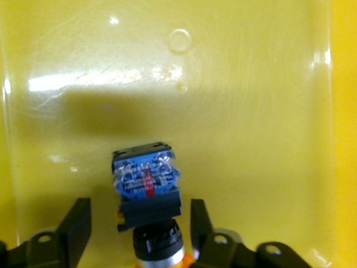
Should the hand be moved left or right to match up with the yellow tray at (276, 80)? right
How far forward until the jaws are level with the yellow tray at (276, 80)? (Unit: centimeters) 3.8
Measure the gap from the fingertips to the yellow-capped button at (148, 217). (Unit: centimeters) 1.0
